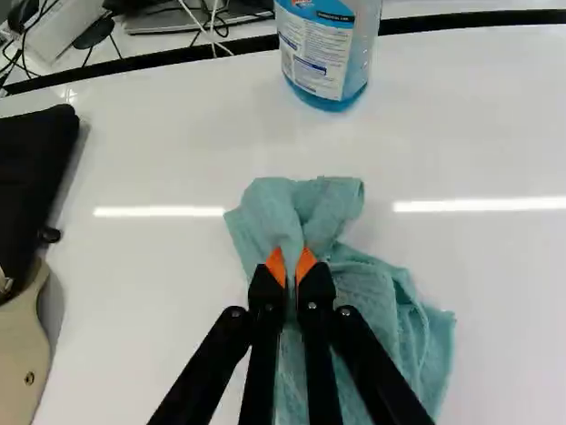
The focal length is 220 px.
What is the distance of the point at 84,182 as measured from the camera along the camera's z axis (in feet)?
0.970

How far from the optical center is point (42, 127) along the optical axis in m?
0.298

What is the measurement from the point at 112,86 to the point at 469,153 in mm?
518

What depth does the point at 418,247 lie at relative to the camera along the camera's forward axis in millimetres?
204

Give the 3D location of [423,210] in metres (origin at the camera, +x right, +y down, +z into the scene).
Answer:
(0.143, -0.002, 0.216)

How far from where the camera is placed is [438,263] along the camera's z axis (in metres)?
0.196

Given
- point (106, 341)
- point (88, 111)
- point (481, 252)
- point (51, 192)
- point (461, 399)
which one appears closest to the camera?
point (461, 399)

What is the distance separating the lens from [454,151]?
9.20 inches

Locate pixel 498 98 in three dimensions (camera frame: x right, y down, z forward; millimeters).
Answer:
(257, -136, 249)

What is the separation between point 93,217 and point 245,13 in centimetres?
37.6

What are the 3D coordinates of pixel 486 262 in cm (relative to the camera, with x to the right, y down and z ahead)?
(18.7, 4.6, 19.0)

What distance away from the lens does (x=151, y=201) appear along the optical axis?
10.59 inches

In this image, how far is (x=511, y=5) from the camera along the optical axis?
0.296 m

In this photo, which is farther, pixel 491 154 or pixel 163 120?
pixel 163 120

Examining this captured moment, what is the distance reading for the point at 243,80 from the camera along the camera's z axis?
32.0cm

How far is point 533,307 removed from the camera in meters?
0.172

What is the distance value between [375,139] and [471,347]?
0.220 m

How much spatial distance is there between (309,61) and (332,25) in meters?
0.045

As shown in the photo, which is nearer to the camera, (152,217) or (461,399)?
(461,399)

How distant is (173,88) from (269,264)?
0.335 m

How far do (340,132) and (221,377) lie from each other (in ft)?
0.852

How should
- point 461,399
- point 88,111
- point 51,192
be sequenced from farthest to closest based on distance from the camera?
1. point 88,111
2. point 51,192
3. point 461,399

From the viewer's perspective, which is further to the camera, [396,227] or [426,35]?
[426,35]
